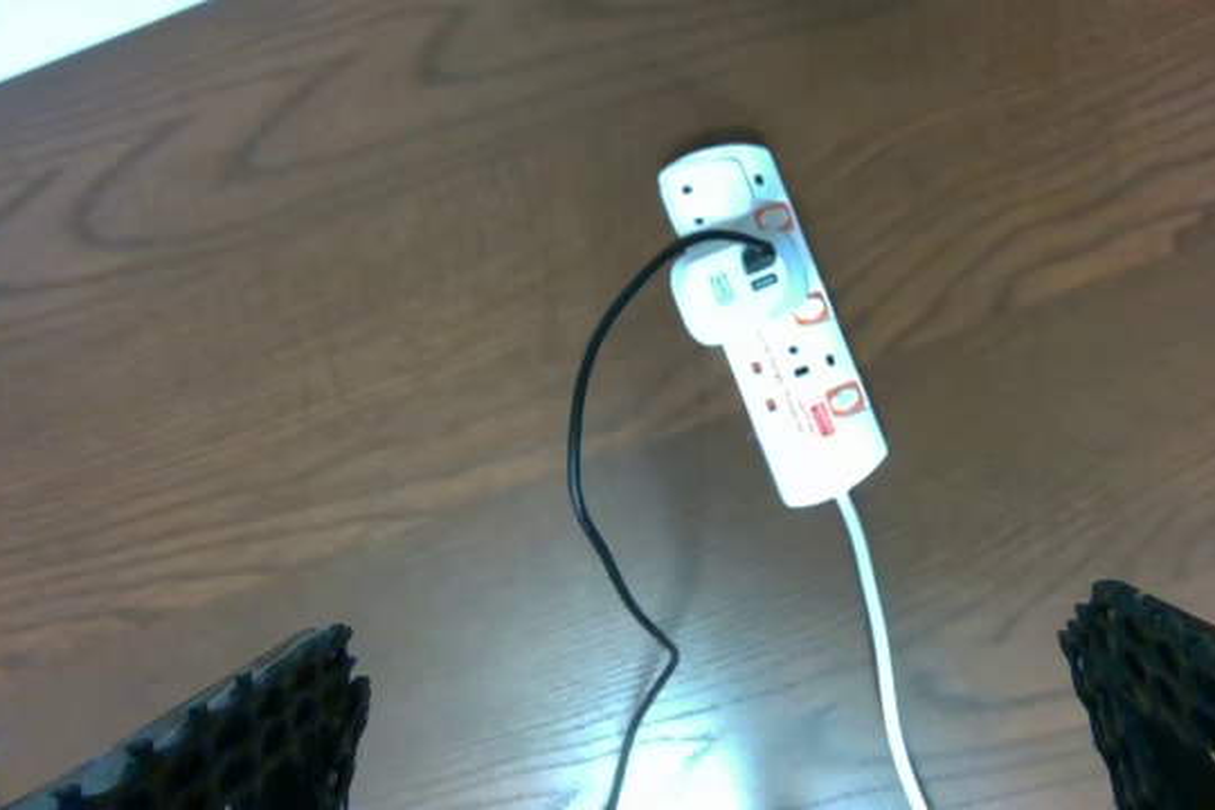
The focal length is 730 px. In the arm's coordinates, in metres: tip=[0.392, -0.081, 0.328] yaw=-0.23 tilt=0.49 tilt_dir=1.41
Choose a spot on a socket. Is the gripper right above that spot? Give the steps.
Socket: pixel (777, 358)
Where the gripper would land: (710, 493)
Error right in the image ≈ 0.037 m
Error up in the image ≈ 0.076 m
Image right, in the arm's axes = (cos(yaw), sin(yaw)) = (cos(-0.23), sin(-0.23)) = (0.974, -0.228)
Image up, in the arm's axes = (-sin(yaw), cos(yaw)) = (0.228, 0.974)
Move = error right × image right + error up × image up = 0.037 × (0.974, -0.228) + 0.076 × (0.228, 0.974) = (0.053, 0.066) m
New position = tip + move = (0.392, -0.081) + (0.053, 0.066) = (0.445, -0.015) m
Length of the move = √(0.053² + 0.066²) = 0.085 m
Lined up (within 0.02 m)? 0.085 ≥ 0.02, so no
